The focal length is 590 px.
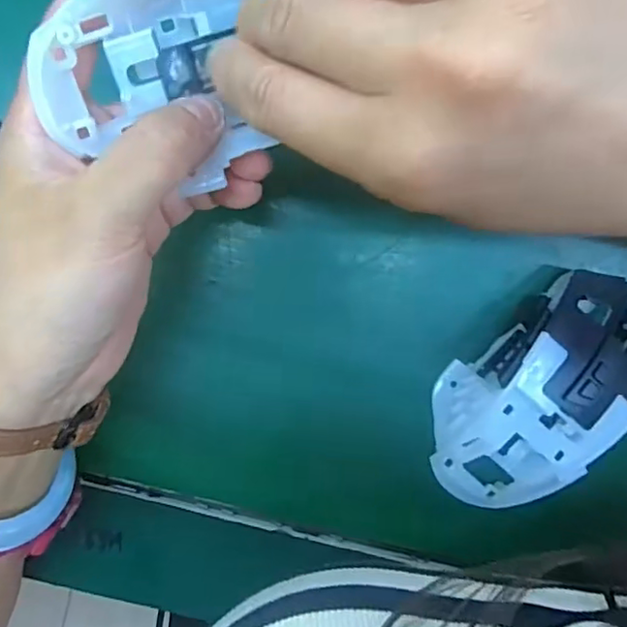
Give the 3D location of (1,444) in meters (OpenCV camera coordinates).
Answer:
(-0.095, 0.039, 0.174)

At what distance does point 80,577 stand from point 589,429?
23.4cm

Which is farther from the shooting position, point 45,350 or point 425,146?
point 45,350

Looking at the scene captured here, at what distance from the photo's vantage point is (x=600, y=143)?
0.14 meters

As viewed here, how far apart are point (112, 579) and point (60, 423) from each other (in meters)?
0.13

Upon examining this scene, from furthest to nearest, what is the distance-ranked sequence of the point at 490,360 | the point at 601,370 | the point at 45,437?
the point at 490,360 > the point at 601,370 > the point at 45,437

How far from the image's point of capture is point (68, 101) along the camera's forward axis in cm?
16.9

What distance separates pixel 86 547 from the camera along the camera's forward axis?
0.913ft

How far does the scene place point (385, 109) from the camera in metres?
0.13

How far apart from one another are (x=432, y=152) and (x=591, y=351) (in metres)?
0.16

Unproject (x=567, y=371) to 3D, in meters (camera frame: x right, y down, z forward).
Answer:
(0.100, 0.022, 0.253)

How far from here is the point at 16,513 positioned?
20.8 centimetres

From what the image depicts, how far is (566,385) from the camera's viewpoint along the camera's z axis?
25.2 centimetres

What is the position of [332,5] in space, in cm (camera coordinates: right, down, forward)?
(0.4, -6.8, 12.7)

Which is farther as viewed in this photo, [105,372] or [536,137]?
[105,372]

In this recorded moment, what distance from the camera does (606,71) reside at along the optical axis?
128 millimetres

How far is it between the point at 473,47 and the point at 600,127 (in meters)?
0.04

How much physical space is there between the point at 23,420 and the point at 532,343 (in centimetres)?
19.5

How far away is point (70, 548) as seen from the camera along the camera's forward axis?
0.909ft

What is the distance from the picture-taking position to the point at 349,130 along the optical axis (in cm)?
13.0

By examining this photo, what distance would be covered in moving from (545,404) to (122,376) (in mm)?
181

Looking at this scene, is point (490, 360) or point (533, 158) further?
point (490, 360)

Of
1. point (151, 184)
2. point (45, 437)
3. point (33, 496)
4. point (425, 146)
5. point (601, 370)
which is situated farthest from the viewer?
point (601, 370)
